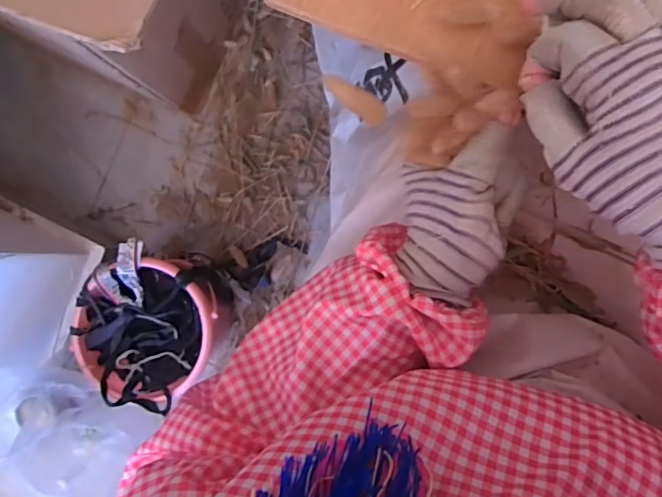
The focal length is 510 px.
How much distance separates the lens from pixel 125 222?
985mm

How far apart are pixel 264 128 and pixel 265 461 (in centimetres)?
78.3

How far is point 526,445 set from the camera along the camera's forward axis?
26.9 cm

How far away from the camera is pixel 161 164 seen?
0.97m

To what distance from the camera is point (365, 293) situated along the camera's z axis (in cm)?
32.6

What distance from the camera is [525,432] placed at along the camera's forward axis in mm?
274

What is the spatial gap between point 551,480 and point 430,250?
0.14 meters

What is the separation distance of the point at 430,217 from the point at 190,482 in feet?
0.68

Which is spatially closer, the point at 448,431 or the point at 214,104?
the point at 448,431

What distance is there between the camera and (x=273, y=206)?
928 millimetres

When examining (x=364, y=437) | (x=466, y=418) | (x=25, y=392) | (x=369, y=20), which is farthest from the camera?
(x=25, y=392)

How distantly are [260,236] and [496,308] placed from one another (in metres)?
0.56

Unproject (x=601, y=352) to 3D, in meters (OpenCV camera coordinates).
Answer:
(0.197, 0.076, 0.381)

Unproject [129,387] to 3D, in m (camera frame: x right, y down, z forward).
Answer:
(-0.306, 0.210, 0.753)

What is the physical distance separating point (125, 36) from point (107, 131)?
28.64 inches

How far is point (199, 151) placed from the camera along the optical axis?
950mm

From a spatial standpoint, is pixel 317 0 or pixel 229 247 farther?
pixel 229 247

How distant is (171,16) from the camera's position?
2.337 feet

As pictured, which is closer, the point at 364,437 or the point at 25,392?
the point at 364,437

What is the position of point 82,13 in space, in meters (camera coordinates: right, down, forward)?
(-0.172, -0.162, 0.344)

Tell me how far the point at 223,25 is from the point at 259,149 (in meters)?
0.23

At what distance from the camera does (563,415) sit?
0.28 metres

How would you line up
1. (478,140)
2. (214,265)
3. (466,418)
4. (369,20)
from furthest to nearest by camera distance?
(214,265)
(369,20)
(478,140)
(466,418)
